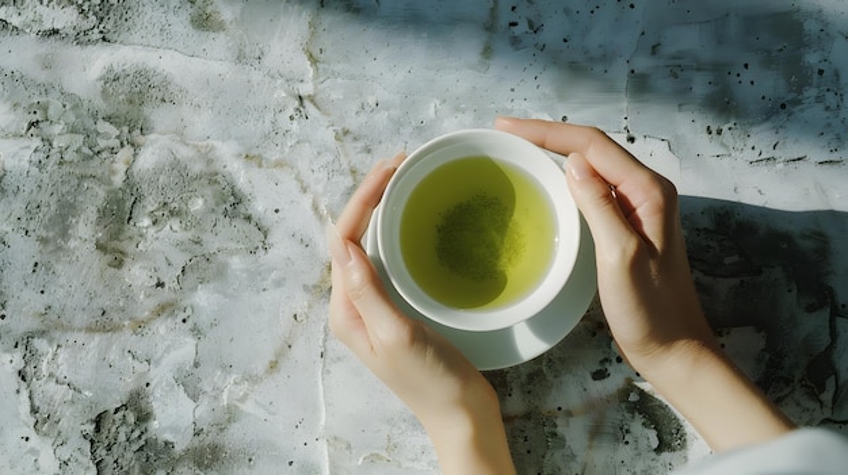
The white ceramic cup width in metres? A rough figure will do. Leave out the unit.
0.11

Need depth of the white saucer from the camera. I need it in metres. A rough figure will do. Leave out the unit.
0.69

